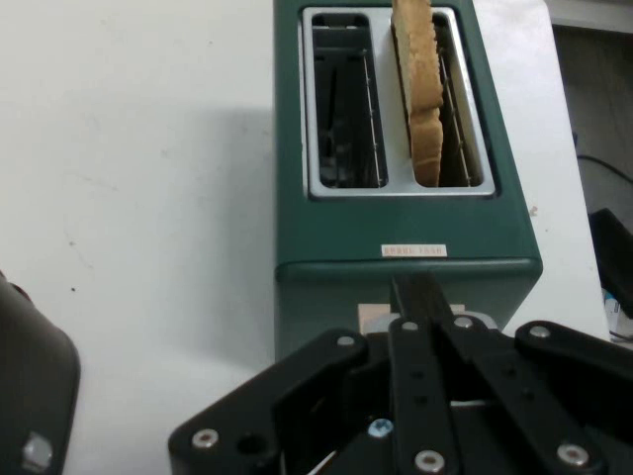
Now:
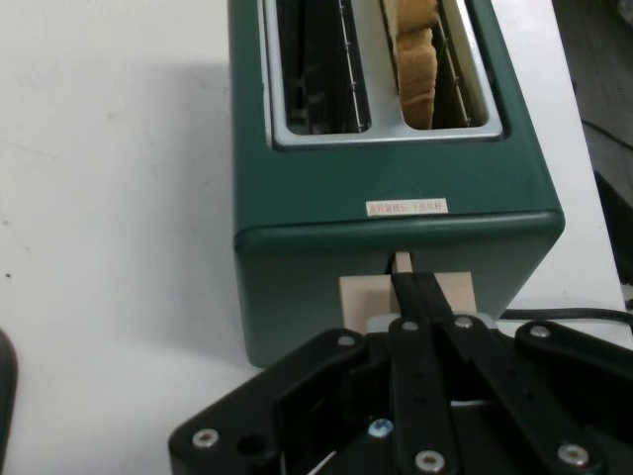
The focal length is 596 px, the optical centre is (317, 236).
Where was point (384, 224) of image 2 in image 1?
[395, 263]
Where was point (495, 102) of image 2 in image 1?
[490, 166]
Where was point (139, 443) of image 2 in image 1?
hidden
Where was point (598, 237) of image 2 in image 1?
[589, 277]
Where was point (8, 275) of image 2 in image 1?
[73, 289]
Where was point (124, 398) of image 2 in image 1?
[168, 398]
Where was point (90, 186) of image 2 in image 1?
[144, 214]
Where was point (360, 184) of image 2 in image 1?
[377, 230]
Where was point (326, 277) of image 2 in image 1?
[348, 304]
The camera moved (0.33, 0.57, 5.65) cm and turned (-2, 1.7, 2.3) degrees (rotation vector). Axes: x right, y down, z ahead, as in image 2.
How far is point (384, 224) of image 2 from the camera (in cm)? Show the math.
Same point in image 1: (395, 263)
Lens distortion: small
With the camera's turn undone = (395, 263) rotated by (2, -1.7, -2.3) degrees = (378, 239)
Shift in y = 239 - 224 = 15 px
Pixels from centre = 239 - 236 = 3 px
Depth = (focal length * move down - pixels from centre * move ahead) / shift = (596 * 0.57 - 3 * 5.65) / 15 = (339.72 - 16.95) / 15 = 322.77 / 15 = 21.5 cm
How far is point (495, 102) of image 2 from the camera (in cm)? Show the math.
Same point in image 1: (490, 166)
Lens distortion: small
With the camera's turn undone = (490, 166) rotated by (2, -1.7, -2.3) degrees = (468, 139)
Shift in y = 139 - 102 = 37 px
Pixels from centre = 139 - 236 = -97 px
Depth = (focal length * move down - pixels from centre * move ahead) / shift = (596 * 0.57 - (-97) * 5.65) / 37 = (339.72 - (-548.05)) / 37 = 887.77 / 37 = 24.0 cm
